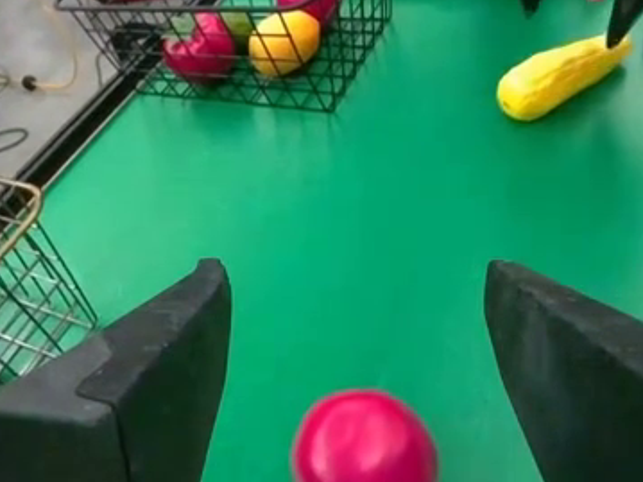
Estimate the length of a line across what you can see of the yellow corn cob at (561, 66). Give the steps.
Physical span: about 4.1 cm
Endpoints: (550, 48), (578, 94)
Span in the image = sqrt((578 - 550)^2 + (94 - 48)^2) = 54 px
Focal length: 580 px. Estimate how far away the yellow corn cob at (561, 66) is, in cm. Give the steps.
Distance = focal length * physical span / span in the image = 580 * 4.1 / 54 = 44.0 cm
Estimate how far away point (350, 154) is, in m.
0.47
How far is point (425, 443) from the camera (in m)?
0.26
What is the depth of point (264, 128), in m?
0.52
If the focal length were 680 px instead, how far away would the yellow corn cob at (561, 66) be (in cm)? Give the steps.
Distance = focal length * physical span / span in the image = 680 * 4.1 / 54 = 51.6 cm
